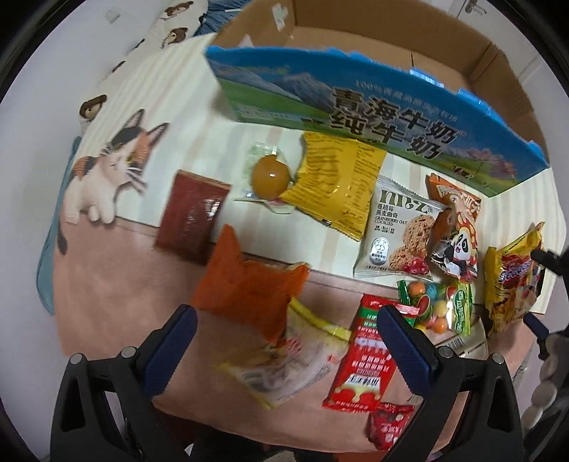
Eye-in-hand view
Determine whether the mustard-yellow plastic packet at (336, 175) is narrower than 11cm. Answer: Yes
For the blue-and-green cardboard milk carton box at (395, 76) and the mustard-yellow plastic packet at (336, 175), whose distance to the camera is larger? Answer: mustard-yellow plastic packet
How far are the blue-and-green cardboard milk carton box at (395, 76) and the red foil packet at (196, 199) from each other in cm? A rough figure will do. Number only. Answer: 20
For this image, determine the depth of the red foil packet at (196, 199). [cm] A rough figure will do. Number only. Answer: 20
